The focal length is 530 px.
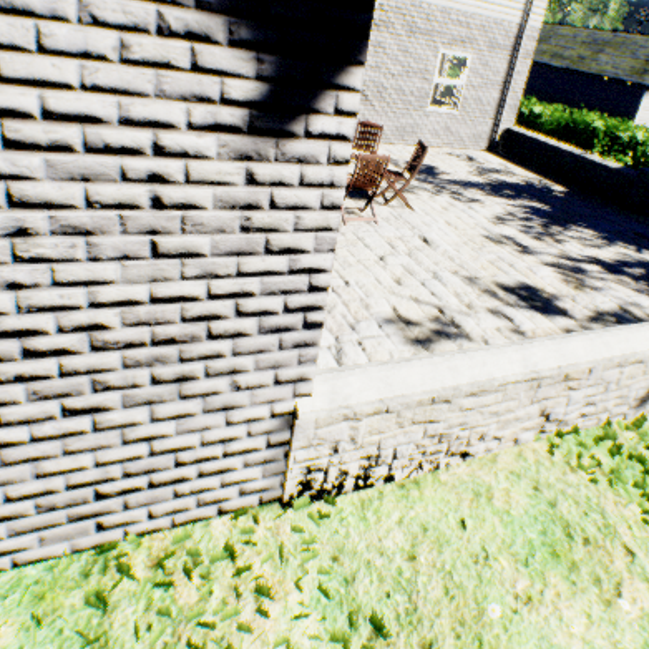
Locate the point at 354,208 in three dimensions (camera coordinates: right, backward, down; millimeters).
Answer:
(501, -8386, -1904)

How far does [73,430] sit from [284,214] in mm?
1446

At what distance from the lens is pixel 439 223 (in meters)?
8.64

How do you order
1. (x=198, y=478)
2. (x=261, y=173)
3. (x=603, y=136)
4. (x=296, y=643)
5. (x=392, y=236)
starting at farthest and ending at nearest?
(x=603, y=136) → (x=392, y=236) → (x=198, y=478) → (x=296, y=643) → (x=261, y=173)

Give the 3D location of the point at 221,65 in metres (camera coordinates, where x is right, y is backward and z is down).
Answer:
(-0.41, -2.06, -1.05)

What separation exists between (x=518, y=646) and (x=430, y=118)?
12.9 metres

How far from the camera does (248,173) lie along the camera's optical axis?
236 cm

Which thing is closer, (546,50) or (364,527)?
(364,527)

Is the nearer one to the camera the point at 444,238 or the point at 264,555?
the point at 264,555

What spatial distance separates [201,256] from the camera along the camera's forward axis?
2.50 m

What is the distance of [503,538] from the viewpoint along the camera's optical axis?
3606 mm

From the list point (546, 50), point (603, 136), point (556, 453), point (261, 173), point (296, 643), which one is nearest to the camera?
point (261, 173)

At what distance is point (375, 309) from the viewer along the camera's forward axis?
588 cm

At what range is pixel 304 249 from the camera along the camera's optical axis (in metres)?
2.68

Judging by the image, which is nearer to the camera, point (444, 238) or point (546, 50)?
point (444, 238)

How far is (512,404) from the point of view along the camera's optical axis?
4.01m

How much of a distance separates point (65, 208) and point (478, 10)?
13.6m

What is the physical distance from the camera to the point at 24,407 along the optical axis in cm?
261

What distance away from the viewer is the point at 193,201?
7.68 feet

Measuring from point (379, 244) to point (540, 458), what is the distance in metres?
4.03

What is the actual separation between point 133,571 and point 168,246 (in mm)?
1794

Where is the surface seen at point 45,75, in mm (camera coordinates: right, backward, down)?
(-994, -1897, -902)

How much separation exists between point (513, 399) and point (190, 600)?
2.44 meters
